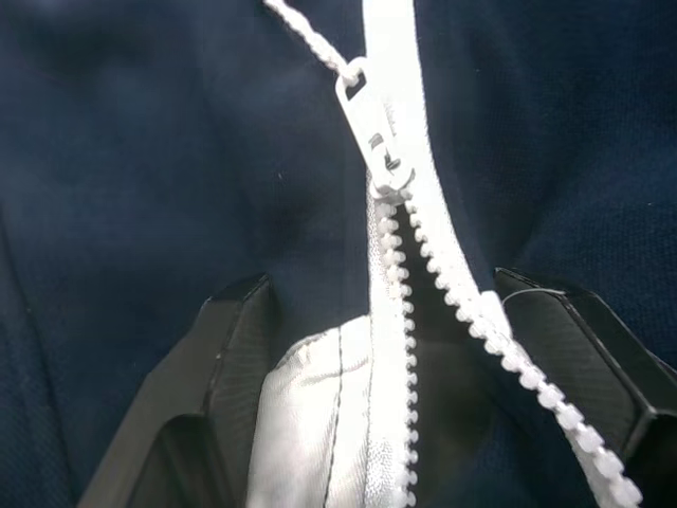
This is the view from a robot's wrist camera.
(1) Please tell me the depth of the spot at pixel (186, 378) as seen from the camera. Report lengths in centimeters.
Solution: About 6.3 cm.
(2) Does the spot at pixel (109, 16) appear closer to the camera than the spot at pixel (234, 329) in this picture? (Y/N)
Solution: N.
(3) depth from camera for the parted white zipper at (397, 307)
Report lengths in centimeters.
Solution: That's 8.9 cm.
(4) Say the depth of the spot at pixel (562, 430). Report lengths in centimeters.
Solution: Somewhere near 7.0 cm.
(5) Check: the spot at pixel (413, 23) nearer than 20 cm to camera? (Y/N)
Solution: Y.
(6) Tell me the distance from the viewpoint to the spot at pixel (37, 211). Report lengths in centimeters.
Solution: It's roughly 9.3 cm from the lens.
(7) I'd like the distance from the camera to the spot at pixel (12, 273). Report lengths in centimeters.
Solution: 8.5 cm from the camera.
